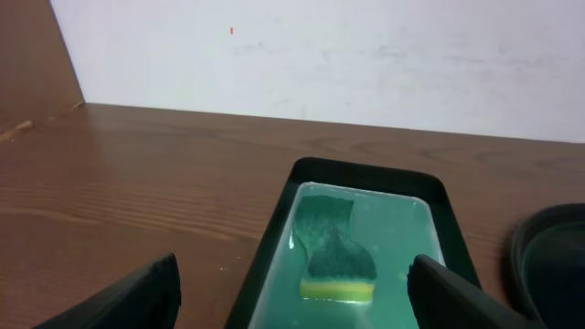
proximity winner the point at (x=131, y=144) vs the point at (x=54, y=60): point at (x=131, y=144)
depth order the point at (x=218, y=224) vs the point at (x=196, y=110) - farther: point at (x=196, y=110)
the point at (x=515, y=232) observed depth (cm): 32.2
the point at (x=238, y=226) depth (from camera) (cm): 34.6
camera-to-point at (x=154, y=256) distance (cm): 30.4
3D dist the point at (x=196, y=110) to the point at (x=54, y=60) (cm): 29.1
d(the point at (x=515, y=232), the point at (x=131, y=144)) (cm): 56.4
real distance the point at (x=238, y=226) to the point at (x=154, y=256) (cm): 9.2
